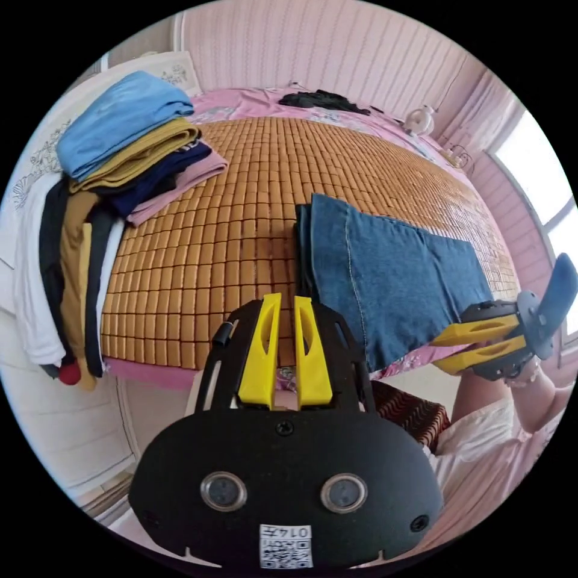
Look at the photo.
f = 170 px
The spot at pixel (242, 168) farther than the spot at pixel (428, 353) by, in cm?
roughly 6.6cm

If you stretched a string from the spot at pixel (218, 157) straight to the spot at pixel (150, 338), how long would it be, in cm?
roughly 45.5cm

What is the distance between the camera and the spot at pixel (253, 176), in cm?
roughly 37.1cm

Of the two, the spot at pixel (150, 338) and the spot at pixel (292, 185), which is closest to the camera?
the spot at pixel (150, 338)

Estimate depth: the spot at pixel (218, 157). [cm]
roughly 33.3cm

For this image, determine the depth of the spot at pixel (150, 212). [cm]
roughly 29.6cm

